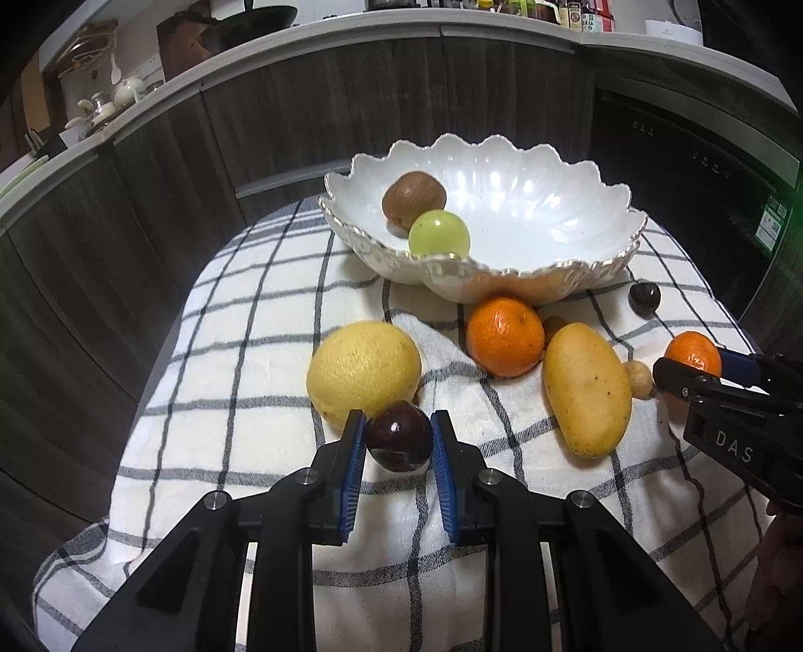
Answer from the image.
> Measuring x from the photo's centre, increasing to the left, is the mango's horizontal error positive or negative?
negative
> Reading the picture downward from its upper edge, which comes last, the kiwi or the lemon?
the lemon
> Suppose the image is mirrored across its vertical midline. Is the checked cloth seen at (241, 401) then right or left of centre?
right
> With +z pointing forward from the camera, does the dark plum have the lesser z coordinate compared with the kiwi?
yes
> To push the green fruit seen at (439, 239) closer to the small tan fruit seen at (638, 379), which way in the camera image should the gripper shove it, right or left?
right
> Would a depth camera at this viewpoint give the green fruit seen at (439, 239) a lesser depth reading than the lemon?
no
